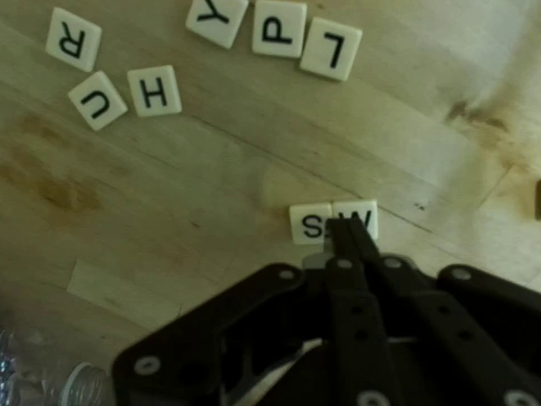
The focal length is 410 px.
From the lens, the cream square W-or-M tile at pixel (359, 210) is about 7 in away.
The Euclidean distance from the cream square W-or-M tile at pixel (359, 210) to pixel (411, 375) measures 4 in.
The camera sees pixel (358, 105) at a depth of 6 in.
